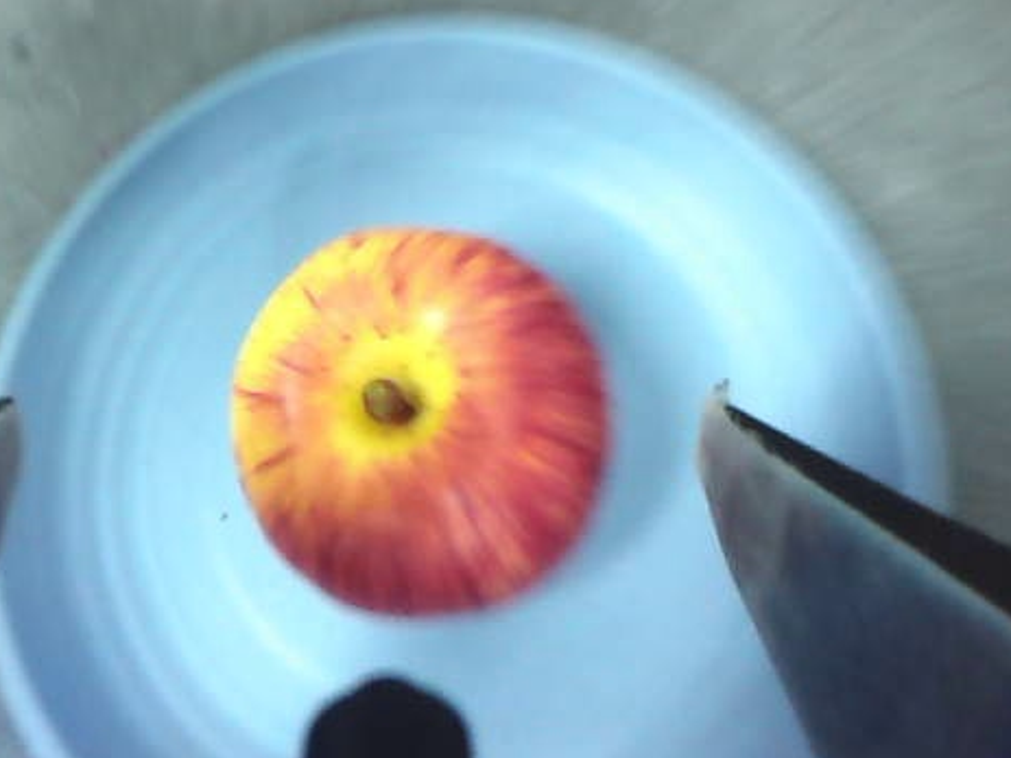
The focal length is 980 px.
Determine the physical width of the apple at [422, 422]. 6.8 cm
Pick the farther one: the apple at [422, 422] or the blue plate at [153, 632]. the blue plate
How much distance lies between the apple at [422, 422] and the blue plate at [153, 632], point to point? 9.4 cm
